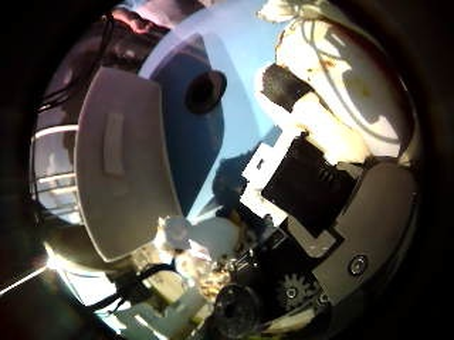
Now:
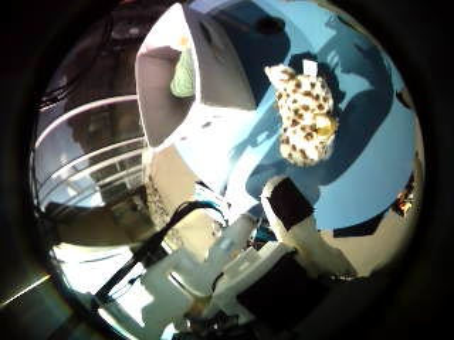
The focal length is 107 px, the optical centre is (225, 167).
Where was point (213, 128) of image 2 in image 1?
hidden
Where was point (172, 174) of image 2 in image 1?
hidden
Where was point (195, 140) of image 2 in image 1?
hidden
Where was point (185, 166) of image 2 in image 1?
hidden
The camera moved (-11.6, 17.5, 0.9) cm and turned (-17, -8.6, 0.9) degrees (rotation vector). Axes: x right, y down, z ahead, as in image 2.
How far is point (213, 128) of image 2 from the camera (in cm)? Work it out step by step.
Match in image 1: hidden, so can't triangulate
Depth ≈ 30.1 cm
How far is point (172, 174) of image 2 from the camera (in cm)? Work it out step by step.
Match in image 1: hidden, so can't triangulate
Depth ≈ 230.9 cm
